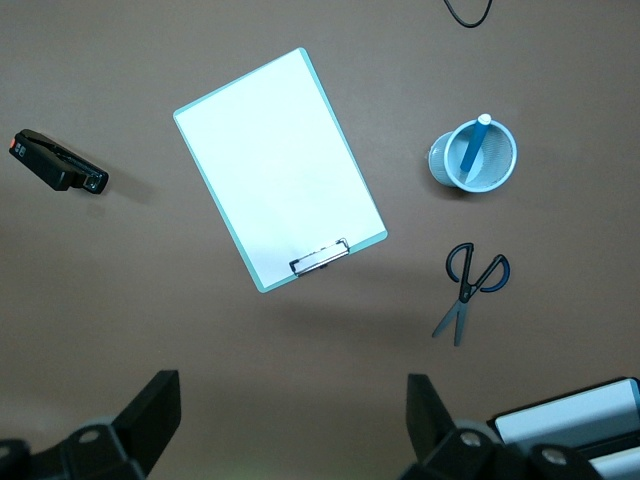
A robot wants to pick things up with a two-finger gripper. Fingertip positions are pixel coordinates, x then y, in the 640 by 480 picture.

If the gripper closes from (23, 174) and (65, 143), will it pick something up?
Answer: Yes

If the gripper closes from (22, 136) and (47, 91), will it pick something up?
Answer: No

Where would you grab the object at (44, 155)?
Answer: [[44, 188], [48, 133]]

